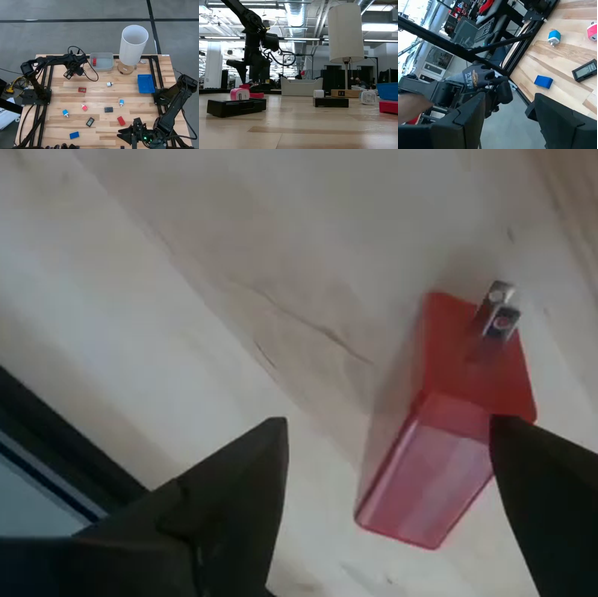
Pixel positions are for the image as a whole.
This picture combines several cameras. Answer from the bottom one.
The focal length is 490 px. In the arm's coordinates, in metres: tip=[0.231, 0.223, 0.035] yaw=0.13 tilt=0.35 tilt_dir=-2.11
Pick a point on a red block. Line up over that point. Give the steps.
Red block: at (449, 438)
Where the gripper would land: (404, 407)
Error right in the picture: about 0.011 m
Error up in the picture: about -0.006 m
Picture right, in the arm's axes = (cos(yaw), sin(yaw)) = (cos(0.13), sin(0.13)) = (0.992, 0.130)
Picture up, in the arm's axes = (-sin(yaw), cos(yaw)) = (-0.130, 0.992)
Move = error right * picture right + error up * picture up = 0.011 * (0.992, 0.130) + (-0.006) * (-0.130, 0.992) = (0.012, -0.005) m
New position = tip + move = (0.231, 0.223) + (0.012, -0.005) = (0.243, 0.218) m
Length of the move = sqrt(0.012^2 + (-0.005)^2) = 0.013 m
Lined up to begin with (within 0.02 m)? 0.013 < 0.02, so yes
